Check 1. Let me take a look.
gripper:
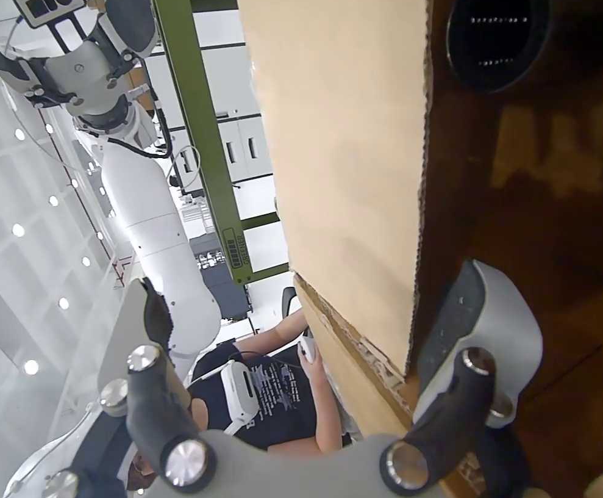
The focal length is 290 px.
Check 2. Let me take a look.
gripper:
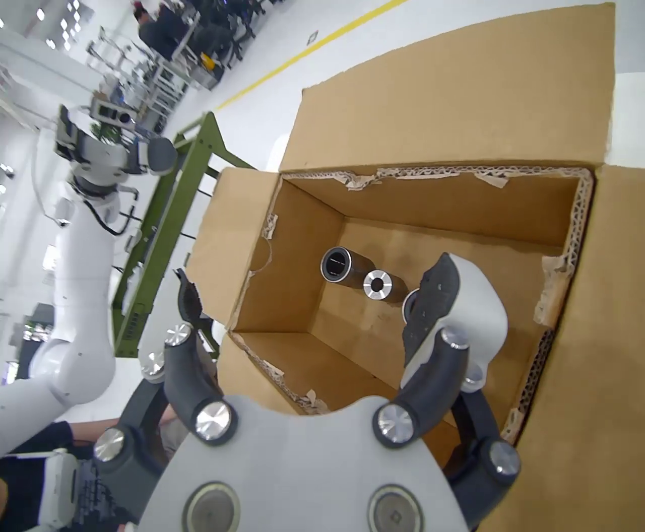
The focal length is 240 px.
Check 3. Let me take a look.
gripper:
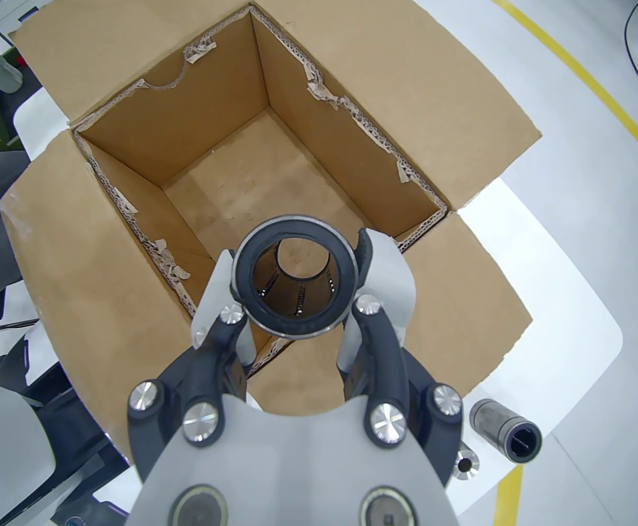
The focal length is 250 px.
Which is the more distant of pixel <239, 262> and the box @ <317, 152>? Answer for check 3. The box @ <317, 152> is farther.
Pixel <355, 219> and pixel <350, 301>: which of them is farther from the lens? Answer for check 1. Pixel <350, 301>, it's more distant.
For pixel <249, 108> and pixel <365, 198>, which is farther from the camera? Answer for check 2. Probably pixel <249, 108>.
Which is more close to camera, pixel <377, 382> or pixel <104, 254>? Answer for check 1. Should be pixel <377, 382>.
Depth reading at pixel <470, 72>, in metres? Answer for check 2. Somewhere near 0.172 m.
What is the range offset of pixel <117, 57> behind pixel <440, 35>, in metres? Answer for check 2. About 3.951 m.
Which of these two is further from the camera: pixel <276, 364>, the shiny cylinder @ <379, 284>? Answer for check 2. I think the shiny cylinder @ <379, 284>.
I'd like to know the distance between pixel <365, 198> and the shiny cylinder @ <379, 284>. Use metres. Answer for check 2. It's about 0.111 m.
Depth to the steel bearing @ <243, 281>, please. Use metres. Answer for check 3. The camera is 0.094 m from the steel bearing @ <243, 281>.
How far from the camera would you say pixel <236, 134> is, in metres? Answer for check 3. Close to 0.374 m.
